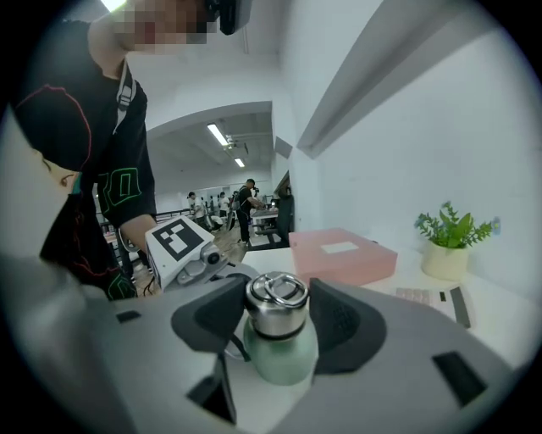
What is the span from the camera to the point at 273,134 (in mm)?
1337

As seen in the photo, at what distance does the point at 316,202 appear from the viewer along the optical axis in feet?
3.97

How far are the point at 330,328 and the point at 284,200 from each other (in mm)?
1606

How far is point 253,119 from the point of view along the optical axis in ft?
8.81

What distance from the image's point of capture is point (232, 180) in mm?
4576

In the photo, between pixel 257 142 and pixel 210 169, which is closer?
pixel 257 142

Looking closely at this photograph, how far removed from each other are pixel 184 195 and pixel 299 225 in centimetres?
474.5

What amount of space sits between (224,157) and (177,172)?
1.92 metres

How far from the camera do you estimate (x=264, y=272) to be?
0.36m

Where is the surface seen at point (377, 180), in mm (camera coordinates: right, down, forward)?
(452, -157, 470)

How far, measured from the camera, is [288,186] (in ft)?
5.27

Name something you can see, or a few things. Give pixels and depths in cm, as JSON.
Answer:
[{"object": "steel lid", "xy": [277, 304], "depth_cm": 8.1}]

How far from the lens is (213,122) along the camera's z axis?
2.30 metres

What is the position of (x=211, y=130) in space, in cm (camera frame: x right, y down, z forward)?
(-148.7, -200.0, 246.0)

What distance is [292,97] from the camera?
3.215 ft

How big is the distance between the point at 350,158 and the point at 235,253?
2.55 meters

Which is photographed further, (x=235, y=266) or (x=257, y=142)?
(x=257, y=142)
